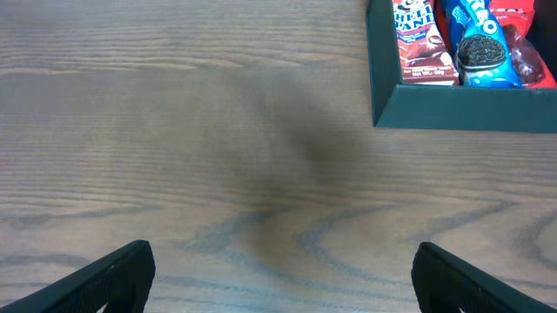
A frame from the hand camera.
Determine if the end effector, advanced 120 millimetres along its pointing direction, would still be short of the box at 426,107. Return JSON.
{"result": true}
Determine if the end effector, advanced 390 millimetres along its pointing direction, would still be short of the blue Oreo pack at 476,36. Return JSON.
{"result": false}
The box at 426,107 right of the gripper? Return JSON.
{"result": true}
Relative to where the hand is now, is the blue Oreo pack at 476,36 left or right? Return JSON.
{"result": "right"}
